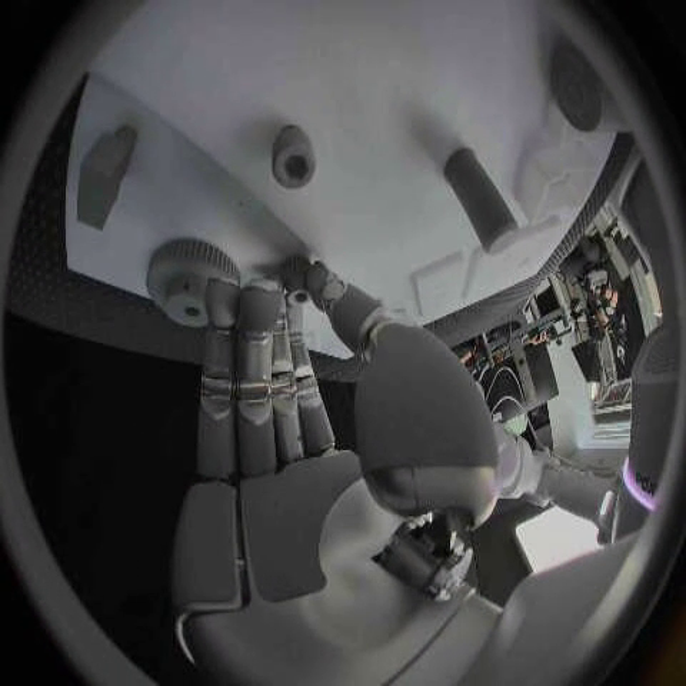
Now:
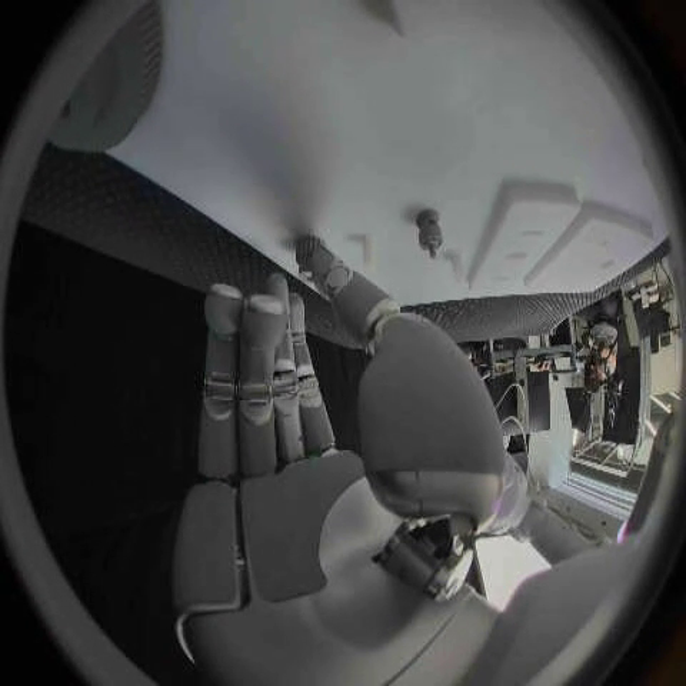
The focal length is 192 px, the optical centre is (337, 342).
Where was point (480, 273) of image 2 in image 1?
[426, 310]
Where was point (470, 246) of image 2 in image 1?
[410, 301]
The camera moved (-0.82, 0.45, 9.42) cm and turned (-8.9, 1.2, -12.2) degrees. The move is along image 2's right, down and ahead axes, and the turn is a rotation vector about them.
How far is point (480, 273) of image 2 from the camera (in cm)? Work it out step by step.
Match in image 1: (426, 310)
Lens distortion: too large to triangulate
Estimated depth ~ 14.1 cm
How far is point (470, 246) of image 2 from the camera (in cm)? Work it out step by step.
Match in image 1: (410, 301)
Lens distortion: too large to triangulate
Estimated depth ~ 11.6 cm
